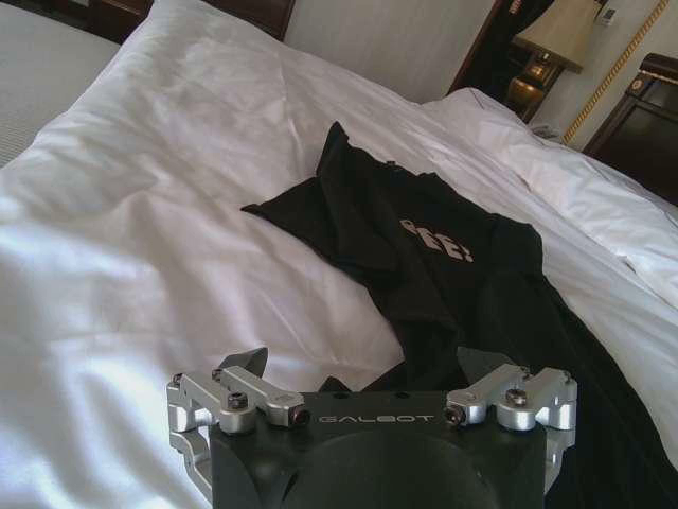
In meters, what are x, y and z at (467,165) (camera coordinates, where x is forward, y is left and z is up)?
(1.005, -0.306, 0.228)

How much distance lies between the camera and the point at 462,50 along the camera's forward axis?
11.445 ft

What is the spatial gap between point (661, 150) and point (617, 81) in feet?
1.735

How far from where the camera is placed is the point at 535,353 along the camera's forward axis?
0.451 meters

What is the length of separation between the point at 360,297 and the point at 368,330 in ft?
0.132

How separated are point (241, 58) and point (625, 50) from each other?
2186 millimetres

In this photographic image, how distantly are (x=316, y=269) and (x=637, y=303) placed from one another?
2.173 ft

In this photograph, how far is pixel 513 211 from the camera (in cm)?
87.5

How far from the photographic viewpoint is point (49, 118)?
78.0 cm

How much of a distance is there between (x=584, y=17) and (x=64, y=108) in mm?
2498

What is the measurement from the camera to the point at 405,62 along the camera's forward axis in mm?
3454

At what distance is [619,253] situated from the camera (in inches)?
35.26

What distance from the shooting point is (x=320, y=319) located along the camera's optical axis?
357mm

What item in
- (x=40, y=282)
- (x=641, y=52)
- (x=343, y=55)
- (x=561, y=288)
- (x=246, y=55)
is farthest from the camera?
(x=343, y=55)

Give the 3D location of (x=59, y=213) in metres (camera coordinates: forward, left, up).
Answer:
(0.336, 0.228, 0.038)

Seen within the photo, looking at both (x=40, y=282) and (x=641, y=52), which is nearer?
(x=40, y=282)

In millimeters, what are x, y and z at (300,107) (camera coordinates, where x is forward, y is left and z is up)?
(830, 81, 304)

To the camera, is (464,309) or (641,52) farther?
(641,52)

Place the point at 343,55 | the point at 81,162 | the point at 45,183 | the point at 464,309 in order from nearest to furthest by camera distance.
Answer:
the point at 45,183 → the point at 81,162 → the point at 464,309 → the point at 343,55

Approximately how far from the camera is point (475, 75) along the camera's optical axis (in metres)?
3.465

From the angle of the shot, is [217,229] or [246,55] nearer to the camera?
[217,229]

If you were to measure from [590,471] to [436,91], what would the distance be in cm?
373.1

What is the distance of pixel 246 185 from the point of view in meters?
0.510
